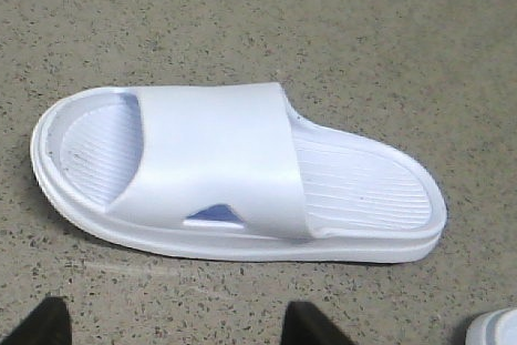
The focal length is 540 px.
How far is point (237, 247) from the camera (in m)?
0.276
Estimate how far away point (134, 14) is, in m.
0.374
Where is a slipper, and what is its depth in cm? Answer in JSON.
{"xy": [186, 171], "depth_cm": 25.2}
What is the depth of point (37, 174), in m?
0.244
